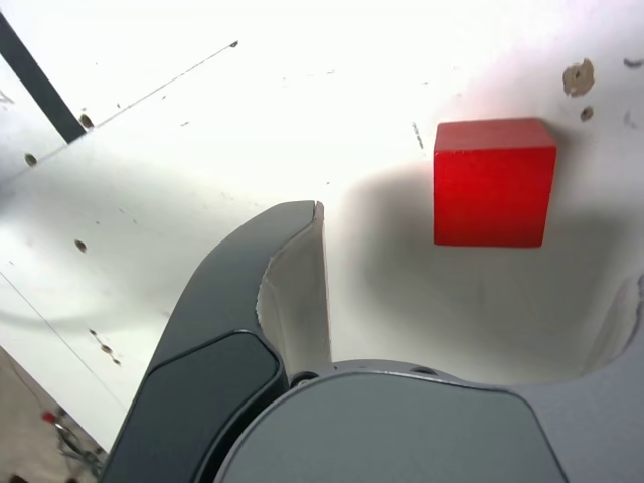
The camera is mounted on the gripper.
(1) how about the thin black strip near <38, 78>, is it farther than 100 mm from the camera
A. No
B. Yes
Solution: B.
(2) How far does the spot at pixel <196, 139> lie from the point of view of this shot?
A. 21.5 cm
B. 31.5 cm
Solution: A.
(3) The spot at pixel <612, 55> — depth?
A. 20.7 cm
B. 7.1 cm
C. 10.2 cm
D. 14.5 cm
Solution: D.
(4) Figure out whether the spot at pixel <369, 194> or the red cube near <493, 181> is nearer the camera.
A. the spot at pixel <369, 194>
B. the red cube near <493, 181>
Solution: B.
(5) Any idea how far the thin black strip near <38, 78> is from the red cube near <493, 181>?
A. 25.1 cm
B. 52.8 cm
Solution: A.
